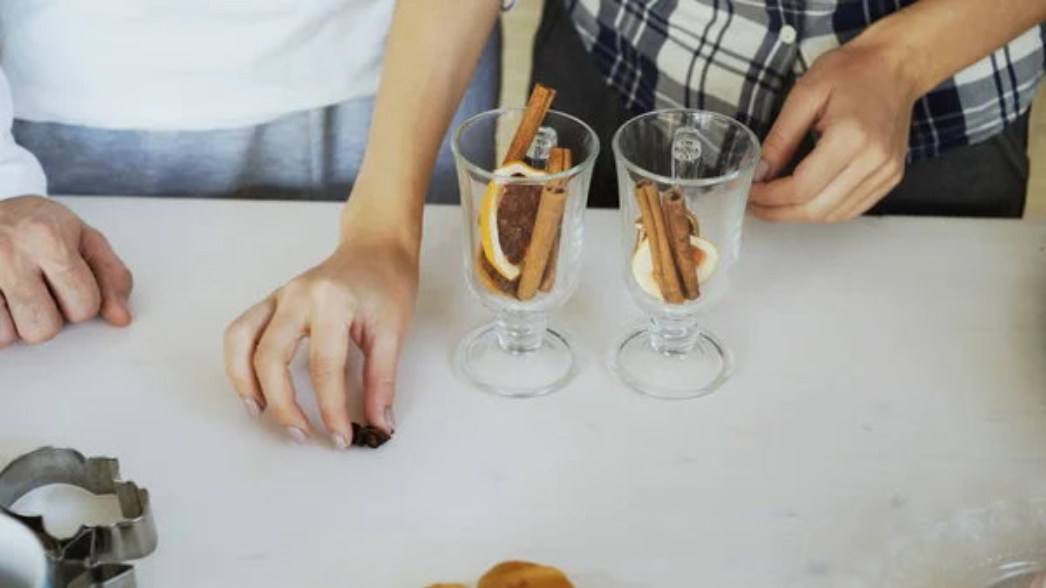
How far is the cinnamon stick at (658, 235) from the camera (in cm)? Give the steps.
Opposite edges: (643, 181), (673, 303)
Actual span ~ 8.2 cm
Apparent span = sqrt((673 - 643)**2 + (303 - 181)**2) = 126 px
Focal length ~ 1220 px
Depth = focal length * actual span / apparent span = 1220 * 8.2 / 126 = 79.4 cm
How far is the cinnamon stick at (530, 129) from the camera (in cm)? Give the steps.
Opposite edges: (546, 86), (514, 162)
Actual span ~ 5.5 cm
Apparent span = sqrt((546 - 514)**2 + (162 - 86)**2) = 82 px
Depth = focal length * actual span / apparent span = 1220 * 5.5 / 82 = 81.8 cm
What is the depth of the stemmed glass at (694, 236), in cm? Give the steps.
Opposite edges: (687, 109), (683, 399)
Actual span ~ 19.6 cm
Apparent span = sqrt((687 - 683)**2 + (399 - 109)**2) = 290 px
Depth = focal length * actual span / apparent span = 1220 * 19.6 / 290 = 82.5 cm
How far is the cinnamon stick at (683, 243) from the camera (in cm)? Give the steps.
Opposite edges: (669, 189), (695, 299)
Actual span ~ 7.3 cm
Apparent span = sqrt((695 - 669)**2 + (299 - 189)**2) = 113 px
Depth = focal length * actual span / apparent span = 1220 * 7.3 / 113 = 78.8 cm
